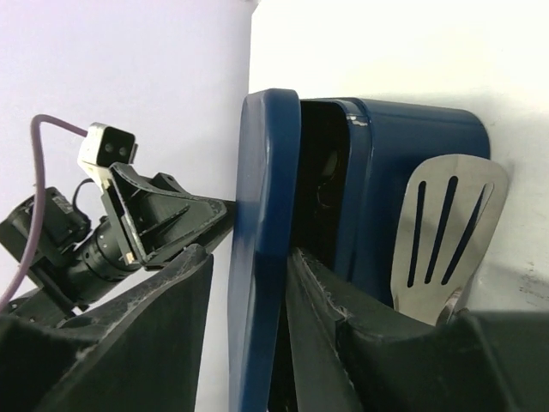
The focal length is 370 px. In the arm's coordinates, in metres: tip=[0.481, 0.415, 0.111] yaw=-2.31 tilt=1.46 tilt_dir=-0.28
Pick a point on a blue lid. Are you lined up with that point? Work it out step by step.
Blue lid: at (270, 109)
Where the gripper would land if lowered straight down: (435, 255)
Offset right in the picture ≈ 0.027 m (measured in the arm's xy plane; from this camera angle, the point appears left of the landing spot)
Offset up in the picture ≈ 0.048 m
Picture right, in the arm's axes = (cos(yaw), sin(yaw)) = (cos(-2.31), sin(-2.31)) = (-0.674, -0.739)
Picture up, in the arm's axes = (-sin(yaw), cos(yaw)) = (0.739, -0.674)
Move = offset right × picture right + offset up × picture up = 0.027 × (-0.674, -0.739) + 0.048 × (0.739, -0.674) = (0.017, -0.052) m
Target = tip + move = (0.481, 0.415) + (0.017, -0.052) = (0.498, 0.363) m
Length of the move = √(0.017² + (-0.052)²) = 0.055 m
Lined up (within 0.02 m)? 0.055 ≥ 0.02, so no
